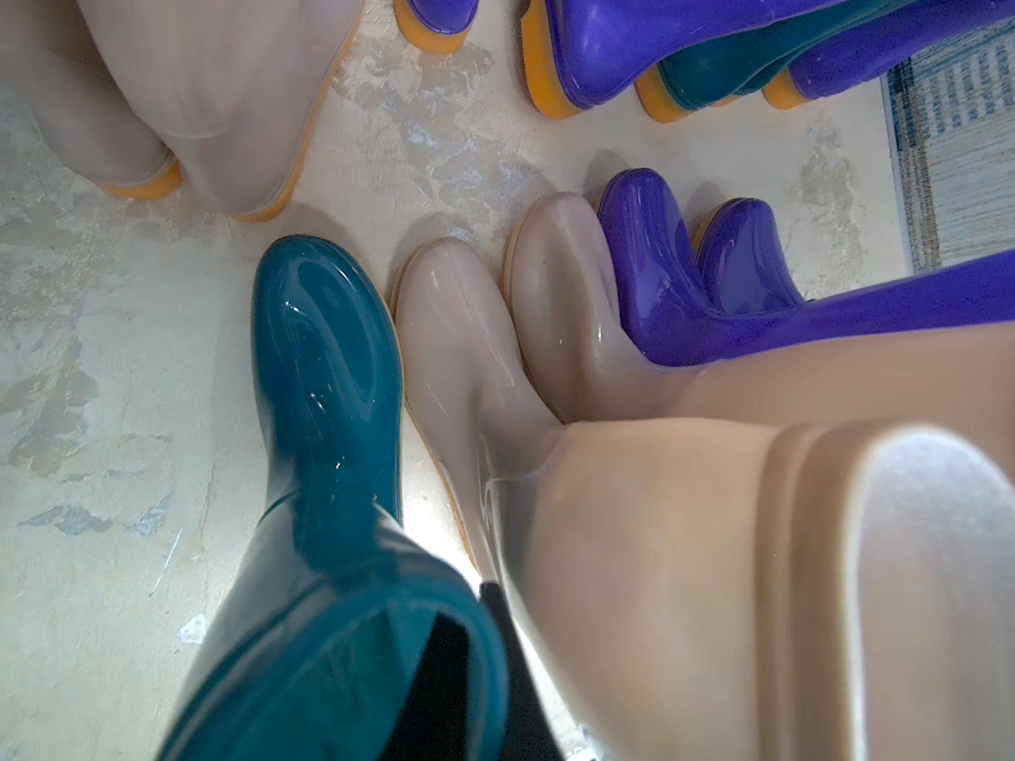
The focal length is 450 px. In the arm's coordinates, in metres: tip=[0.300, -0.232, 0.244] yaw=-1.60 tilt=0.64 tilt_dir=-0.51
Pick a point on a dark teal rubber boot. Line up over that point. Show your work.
Dark teal rubber boot: pixel (317, 381)
Going straight down, the gripper lands at: (381, 474)
Offset right in the image ≈ -0.036 m
Offset up in the image ≈ 0.050 m
Image right, in the arm's axes = (cos(yaw), sin(yaw)) = (cos(-1.60), sin(-1.60)) = (-0.029, -1.000)
Image up, in the arm's axes = (-sin(yaw), cos(yaw)) = (1.000, -0.029)
Move = offset right × image right + offset up × image up = -0.036 × (-0.029, -1.000) + 0.050 × (1.000, -0.029) = (0.051, 0.035) m
Target = tip + move = (0.300, -0.232) + (0.051, 0.035) = (0.351, -0.197) m
Length of the move = √(0.051² + 0.035²) = 0.062 m
Lined up to begin with (within 0.02 m)? 0.062 ≥ 0.02, so no
